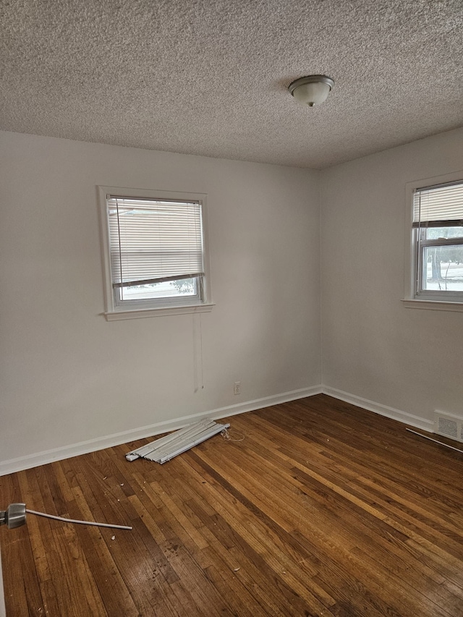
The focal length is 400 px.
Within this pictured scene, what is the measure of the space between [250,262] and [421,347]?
1.80 meters

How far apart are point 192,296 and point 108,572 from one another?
2.37m

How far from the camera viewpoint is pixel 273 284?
4.34m

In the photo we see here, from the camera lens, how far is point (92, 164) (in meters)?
3.29

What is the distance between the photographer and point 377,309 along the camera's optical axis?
13.2 feet

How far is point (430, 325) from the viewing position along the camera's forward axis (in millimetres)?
3531

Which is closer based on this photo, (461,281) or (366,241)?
(461,281)

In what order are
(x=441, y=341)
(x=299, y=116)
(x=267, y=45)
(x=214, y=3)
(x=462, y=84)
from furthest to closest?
1. (x=441, y=341)
2. (x=299, y=116)
3. (x=462, y=84)
4. (x=267, y=45)
5. (x=214, y=3)

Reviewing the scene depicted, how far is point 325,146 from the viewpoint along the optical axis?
3.62 metres

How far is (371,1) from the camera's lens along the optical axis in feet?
5.32

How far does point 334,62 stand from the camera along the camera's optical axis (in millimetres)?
2098

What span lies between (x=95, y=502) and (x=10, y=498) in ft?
2.00

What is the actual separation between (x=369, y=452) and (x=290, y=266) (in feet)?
6.80

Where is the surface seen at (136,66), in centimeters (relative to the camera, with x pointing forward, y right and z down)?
(206, -49, -124)

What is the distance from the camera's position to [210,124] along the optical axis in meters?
2.97

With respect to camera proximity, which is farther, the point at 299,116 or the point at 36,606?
the point at 299,116

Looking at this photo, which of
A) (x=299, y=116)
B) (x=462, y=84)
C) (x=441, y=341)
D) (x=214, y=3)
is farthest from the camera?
(x=441, y=341)

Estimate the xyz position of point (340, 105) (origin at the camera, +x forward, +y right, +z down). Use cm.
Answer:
(269, 73, -135)

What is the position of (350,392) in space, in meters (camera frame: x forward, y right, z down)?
(4.42, 1.31, 0.92)

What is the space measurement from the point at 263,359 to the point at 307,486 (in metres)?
1.73

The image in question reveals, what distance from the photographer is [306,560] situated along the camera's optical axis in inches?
81.0

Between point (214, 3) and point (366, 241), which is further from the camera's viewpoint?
point (366, 241)

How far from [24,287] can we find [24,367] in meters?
0.62
